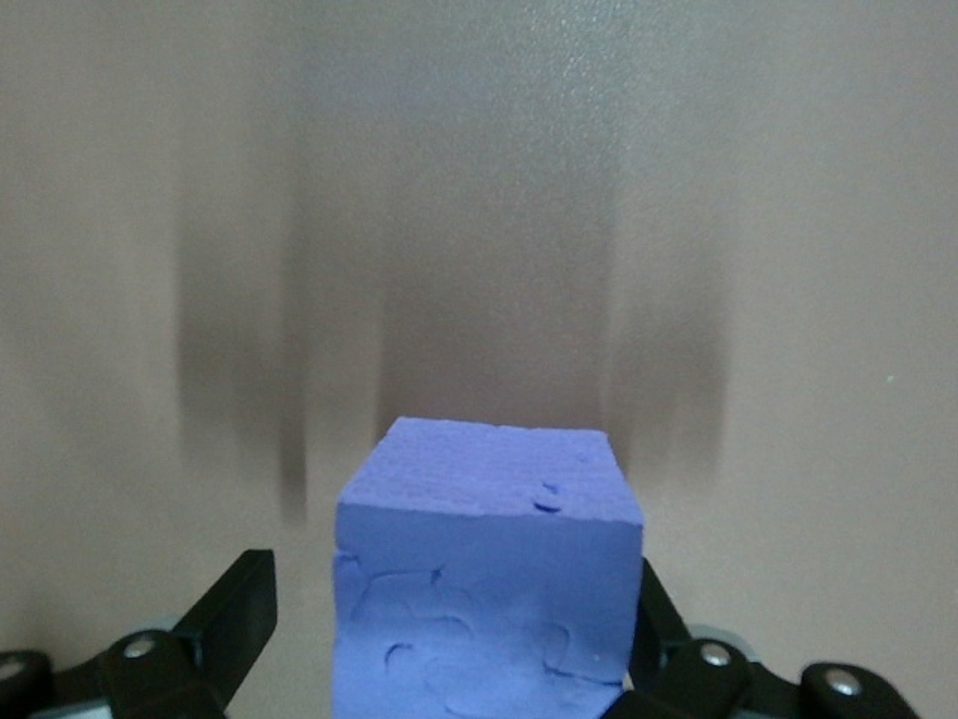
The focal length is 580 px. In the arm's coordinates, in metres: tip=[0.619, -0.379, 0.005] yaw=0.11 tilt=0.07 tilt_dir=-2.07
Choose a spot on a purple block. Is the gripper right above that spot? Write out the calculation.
Purple block: at (482, 575)
Spot straight below the gripper: (447, 585)
Offset right in the picture ≈ 0.012 m
Offset up in the picture ≈ 0.029 m
Picture right, in the arm's axes = (cos(yaw), sin(yaw)) = (cos(0.11), sin(0.11)) = (0.994, 0.110)
Picture up, in the arm's axes = (-sin(yaw), cos(yaw)) = (-0.110, 0.994)
Move = offset right × picture right + offset up × picture up = 0.012 × (0.994, 0.110) + 0.029 × (-0.110, 0.994) = (0.009, 0.030) m
Goal = tip + move = (0.619, -0.379) + (0.009, 0.030) = (0.628, -0.349) m
Length of the move = √(0.009² + 0.030²) = 0.031 m
Lined up (within 0.02 m)? 0.031 ≥ 0.02, so no
